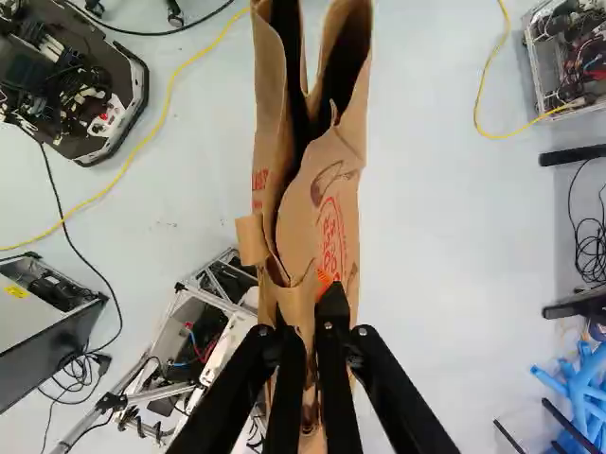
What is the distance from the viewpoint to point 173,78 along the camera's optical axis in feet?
3.38

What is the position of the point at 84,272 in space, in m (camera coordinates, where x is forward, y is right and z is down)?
(1.166, -1.193, 0.201)

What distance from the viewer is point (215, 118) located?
1065mm

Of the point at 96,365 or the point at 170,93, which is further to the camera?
the point at 96,365

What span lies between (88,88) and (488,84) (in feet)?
5.75

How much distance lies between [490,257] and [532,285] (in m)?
0.32

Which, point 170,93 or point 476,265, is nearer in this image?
point 170,93

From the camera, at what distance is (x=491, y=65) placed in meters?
1.05

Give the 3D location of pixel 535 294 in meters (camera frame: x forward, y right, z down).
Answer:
(1.265, 1.288, 0.344)

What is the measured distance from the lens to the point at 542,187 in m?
1.16

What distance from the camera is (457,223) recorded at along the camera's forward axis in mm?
1186

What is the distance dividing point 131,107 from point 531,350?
248.8 centimetres

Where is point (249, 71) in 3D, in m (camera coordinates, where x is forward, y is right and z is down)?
(1.030, -0.283, -0.752)

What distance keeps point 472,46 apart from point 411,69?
12.14 inches

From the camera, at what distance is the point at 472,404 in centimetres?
138.0

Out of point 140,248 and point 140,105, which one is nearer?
point 140,105

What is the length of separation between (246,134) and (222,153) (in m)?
0.15

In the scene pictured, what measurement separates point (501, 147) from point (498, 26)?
559mm

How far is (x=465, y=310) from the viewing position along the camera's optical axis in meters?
1.28

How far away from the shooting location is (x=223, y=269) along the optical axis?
0.85 meters

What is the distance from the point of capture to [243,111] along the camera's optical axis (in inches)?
41.80
